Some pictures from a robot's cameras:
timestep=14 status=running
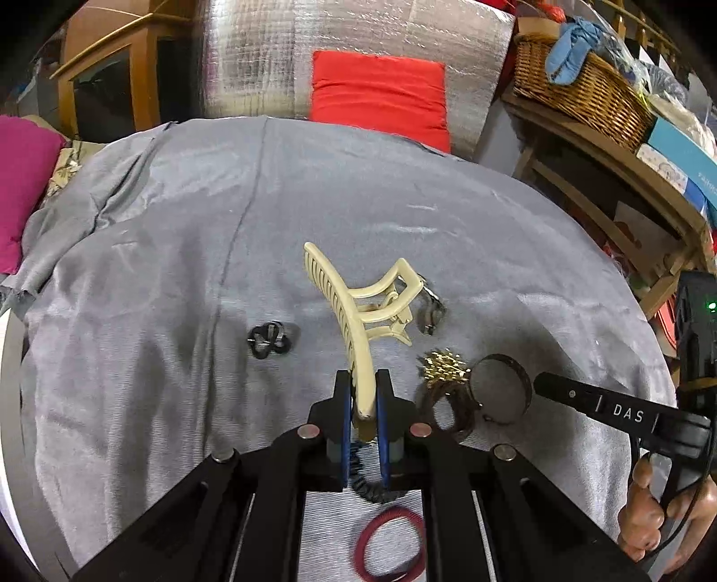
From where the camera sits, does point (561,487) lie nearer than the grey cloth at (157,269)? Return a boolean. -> true
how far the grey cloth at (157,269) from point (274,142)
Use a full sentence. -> The actual distance between the grey cloth at (157,269) and point (274,142) is close to 32.1 cm.
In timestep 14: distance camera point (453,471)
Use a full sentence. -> The camera is separated from point (453,471) by 5.9 cm.
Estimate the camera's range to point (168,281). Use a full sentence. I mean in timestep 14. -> Point (168,281) is at a depth of 21.6 cm.
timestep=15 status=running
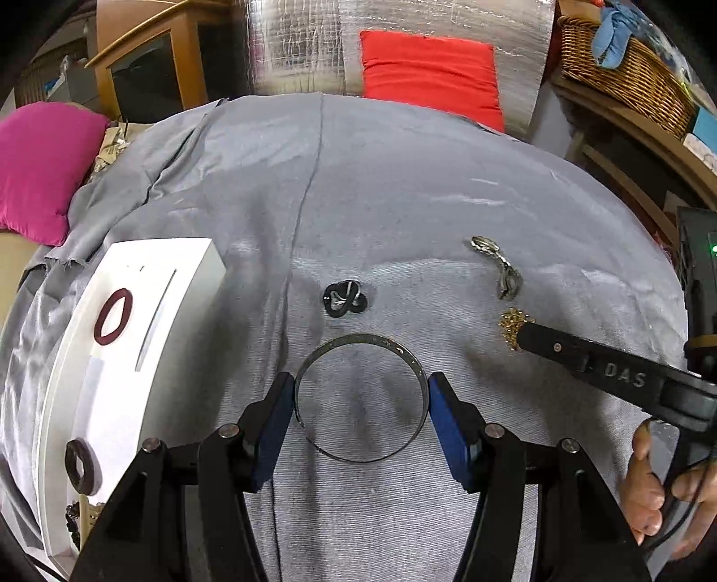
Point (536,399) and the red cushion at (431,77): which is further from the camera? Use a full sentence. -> Of the pair point (536,399) and the red cushion at (431,77), the one farther out is the red cushion at (431,77).
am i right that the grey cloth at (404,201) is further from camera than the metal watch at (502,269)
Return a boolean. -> true
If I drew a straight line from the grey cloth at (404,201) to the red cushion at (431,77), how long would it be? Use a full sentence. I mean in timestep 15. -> The red cushion at (431,77) lies at a distance from the grey cloth at (404,201) of about 56.1 cm.
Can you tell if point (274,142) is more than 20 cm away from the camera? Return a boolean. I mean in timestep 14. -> true
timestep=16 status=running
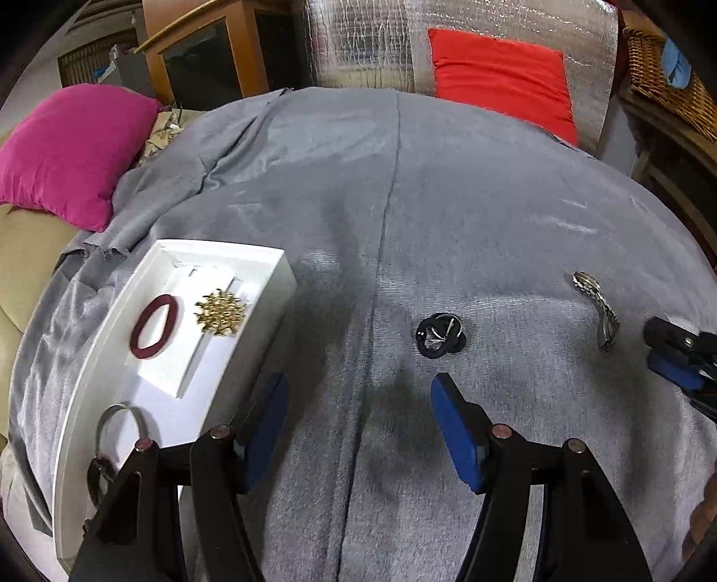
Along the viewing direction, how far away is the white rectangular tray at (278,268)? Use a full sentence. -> The distance between the lens and the white rectangular tray at (278,268) is 15.8 cm.
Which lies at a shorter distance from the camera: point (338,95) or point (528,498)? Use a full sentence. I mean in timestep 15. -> Of point (338,95) and point (528,498), the lower depth value goes to point (528,498).
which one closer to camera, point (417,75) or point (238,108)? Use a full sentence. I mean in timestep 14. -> Comparing point (417,75) with point (238,108), the nearer to the camera is point (417,75).
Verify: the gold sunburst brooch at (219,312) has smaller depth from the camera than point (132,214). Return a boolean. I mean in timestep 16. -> true
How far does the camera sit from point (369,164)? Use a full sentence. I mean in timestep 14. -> Point (369,164) appears at a camera distance of 47.0 cm.
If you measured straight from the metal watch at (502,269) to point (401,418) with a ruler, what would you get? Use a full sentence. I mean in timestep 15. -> distance from the metal watch at (502,269) to point (401,418) is roughly 15.8 cm
